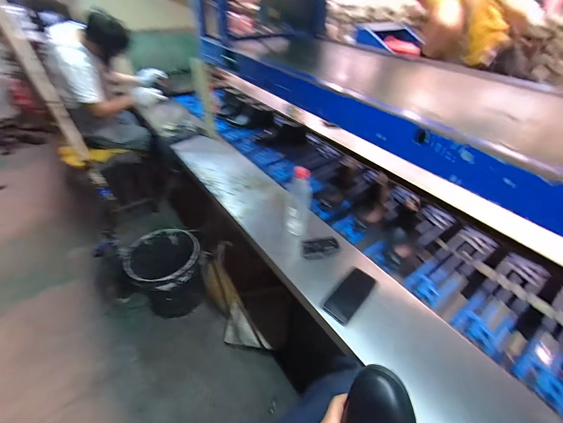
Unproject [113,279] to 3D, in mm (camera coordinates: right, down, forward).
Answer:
(-924, 372, 1451)

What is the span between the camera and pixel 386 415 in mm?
338

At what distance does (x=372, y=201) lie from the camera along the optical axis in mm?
975

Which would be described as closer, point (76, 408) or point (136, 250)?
point (76, 408)

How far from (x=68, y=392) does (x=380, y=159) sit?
2.297 metres

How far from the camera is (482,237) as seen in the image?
3.055 ft

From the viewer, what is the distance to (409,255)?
0.818m

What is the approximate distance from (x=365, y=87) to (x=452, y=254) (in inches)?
44.33

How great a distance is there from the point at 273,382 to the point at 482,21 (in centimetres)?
184.7

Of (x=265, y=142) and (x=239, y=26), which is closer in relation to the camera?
(x=239, y=26)

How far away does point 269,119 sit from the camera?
1470 millimetres

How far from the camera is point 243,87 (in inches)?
78.26

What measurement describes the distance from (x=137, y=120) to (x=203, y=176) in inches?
40.12

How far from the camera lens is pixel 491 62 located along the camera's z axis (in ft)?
3.813

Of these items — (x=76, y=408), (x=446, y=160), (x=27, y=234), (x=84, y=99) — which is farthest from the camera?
(x=27, y=234)

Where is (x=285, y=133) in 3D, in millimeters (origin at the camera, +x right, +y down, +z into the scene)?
(19, -422, 1426)

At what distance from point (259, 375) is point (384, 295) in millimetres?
835

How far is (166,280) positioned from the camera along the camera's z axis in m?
1.141

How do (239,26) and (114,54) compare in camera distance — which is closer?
(239,26)

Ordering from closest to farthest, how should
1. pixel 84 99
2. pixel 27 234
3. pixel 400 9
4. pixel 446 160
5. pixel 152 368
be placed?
pixel 446 160
pixel 152 368
pixel 84 99
pixel 27 234
pixel 400 9

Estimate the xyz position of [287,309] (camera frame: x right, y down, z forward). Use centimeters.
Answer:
(3.3, 51.4, 138.1)

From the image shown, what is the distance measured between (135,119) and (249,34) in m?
0.988

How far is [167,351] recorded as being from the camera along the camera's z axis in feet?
4.007
